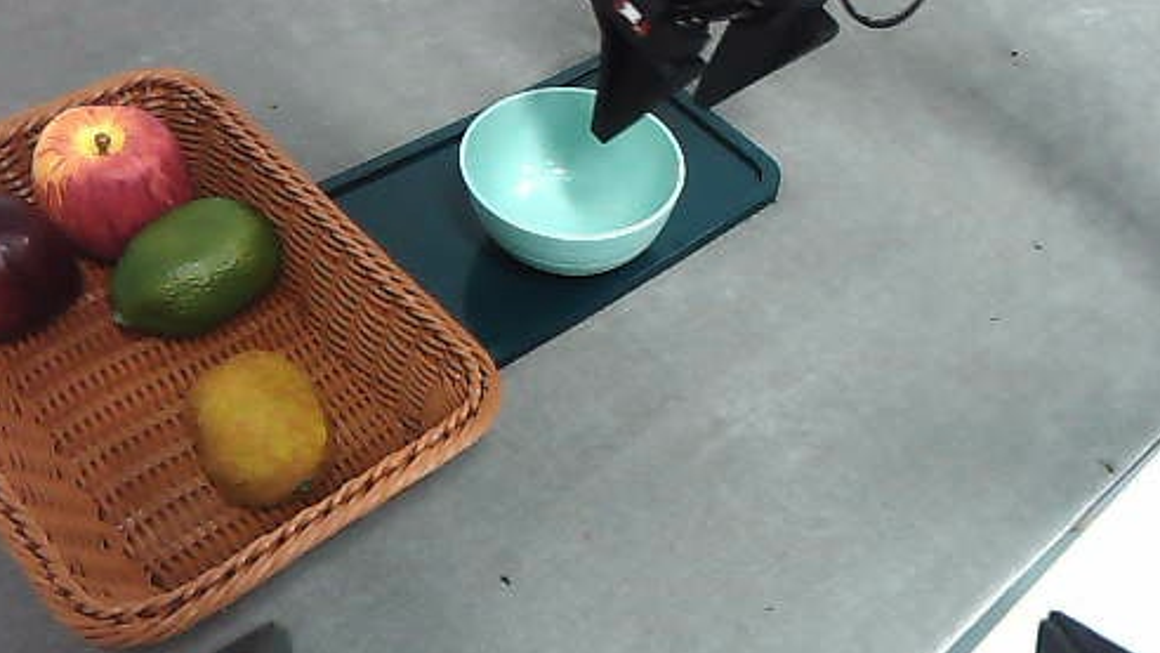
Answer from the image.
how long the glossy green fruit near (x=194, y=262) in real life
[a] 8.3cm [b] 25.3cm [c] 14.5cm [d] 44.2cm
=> [a]
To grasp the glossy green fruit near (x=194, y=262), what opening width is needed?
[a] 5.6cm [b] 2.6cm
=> [a]
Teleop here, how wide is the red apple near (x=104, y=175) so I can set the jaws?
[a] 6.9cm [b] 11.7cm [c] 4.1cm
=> [a]
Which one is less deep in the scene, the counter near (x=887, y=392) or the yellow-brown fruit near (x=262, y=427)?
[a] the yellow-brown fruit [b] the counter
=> [a]
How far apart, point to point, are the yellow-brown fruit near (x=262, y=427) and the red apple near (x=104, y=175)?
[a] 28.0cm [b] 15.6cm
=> [b]
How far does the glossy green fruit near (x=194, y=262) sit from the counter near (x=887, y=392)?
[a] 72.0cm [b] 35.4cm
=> [b]
